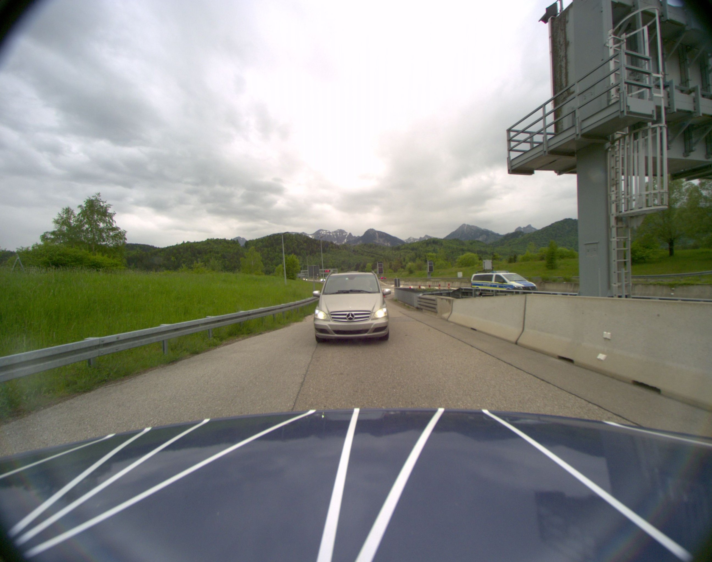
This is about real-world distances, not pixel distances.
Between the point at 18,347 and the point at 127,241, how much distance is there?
36.4 m

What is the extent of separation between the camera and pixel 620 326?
145 inches

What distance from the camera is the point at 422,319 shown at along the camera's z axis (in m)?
10.7

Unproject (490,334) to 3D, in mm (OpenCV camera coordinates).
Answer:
(3501, 1336, 6598)

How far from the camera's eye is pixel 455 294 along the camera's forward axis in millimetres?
14069

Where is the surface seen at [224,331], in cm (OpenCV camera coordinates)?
(-440, 156, 826)

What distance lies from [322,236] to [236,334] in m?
44.0

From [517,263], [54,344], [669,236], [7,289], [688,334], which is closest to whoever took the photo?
[688,334]

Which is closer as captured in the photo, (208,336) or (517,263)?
(208,336)

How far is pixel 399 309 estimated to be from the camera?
48.5 ft

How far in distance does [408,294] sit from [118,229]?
127ft

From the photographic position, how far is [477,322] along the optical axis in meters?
7.45

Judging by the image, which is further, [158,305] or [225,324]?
[158,305]

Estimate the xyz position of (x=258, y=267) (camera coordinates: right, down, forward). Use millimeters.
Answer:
(-23804, -4018, 60402)

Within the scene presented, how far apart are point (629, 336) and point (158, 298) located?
1303 centimetres

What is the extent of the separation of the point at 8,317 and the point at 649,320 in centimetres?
1164

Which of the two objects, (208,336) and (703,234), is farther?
(703,234)

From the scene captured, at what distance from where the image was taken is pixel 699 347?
9.41 feet

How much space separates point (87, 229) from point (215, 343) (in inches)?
1434

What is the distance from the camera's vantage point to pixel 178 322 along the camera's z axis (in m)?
8.07

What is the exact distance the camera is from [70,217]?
99.5ft

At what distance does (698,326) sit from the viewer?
2.89 metres

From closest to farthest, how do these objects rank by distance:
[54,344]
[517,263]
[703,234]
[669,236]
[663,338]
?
[663,338] < [54,344] < [703,234] < [669,236] < [517,263]
